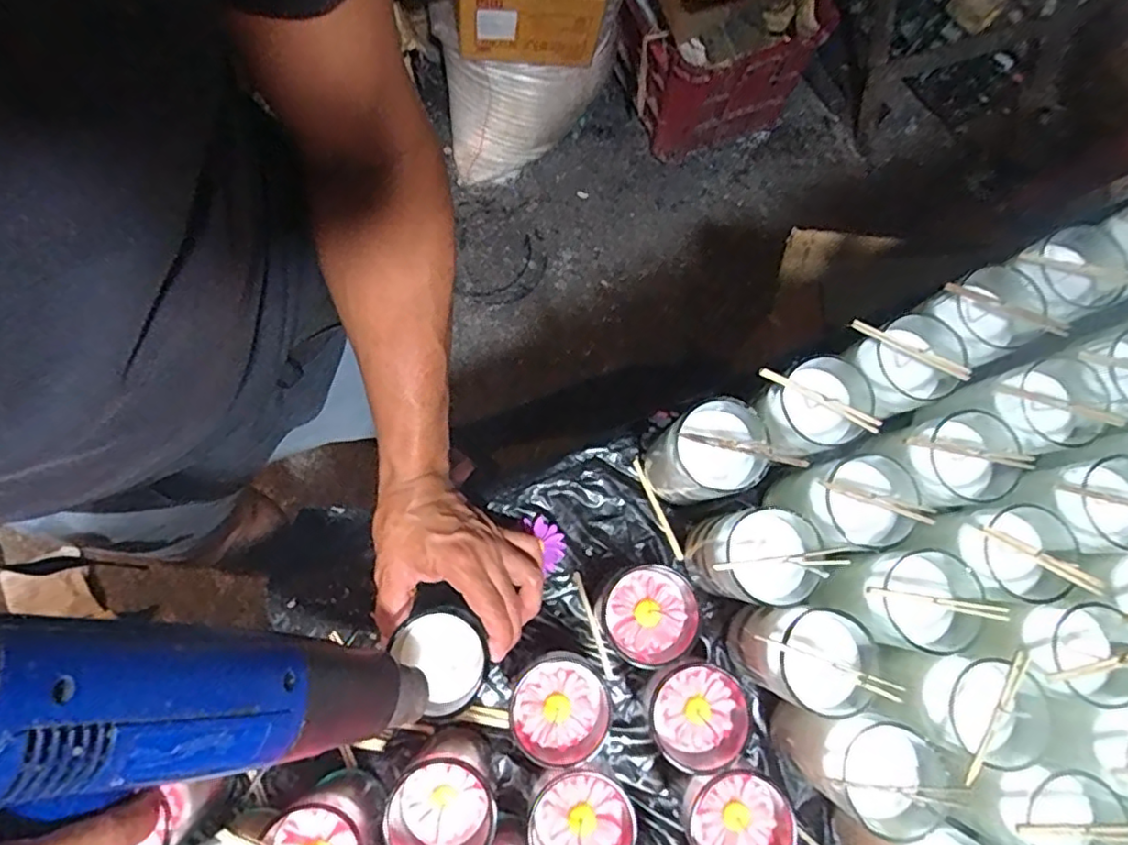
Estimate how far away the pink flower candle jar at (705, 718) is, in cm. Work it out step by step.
Endpoints: (699, 662), (699, 774)
Physical span ≈ 8.7 cm
Apparent span = 774 - 662 = 112 px
Focal length ≈ 620 px
Depth = focal length * physical span / apparent span = 620 * 8.7 / 112 = 48.2 cm
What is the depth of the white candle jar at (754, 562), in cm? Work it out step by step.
Endpoints: (684, 558), (822, 558)
Physical span ≈ 10.3 cm
Apparent span = 822 - 684 = 138 px
Depth = focal length * physical span / apparent span = 620 * 10.3 / 138 = 46.3 cm
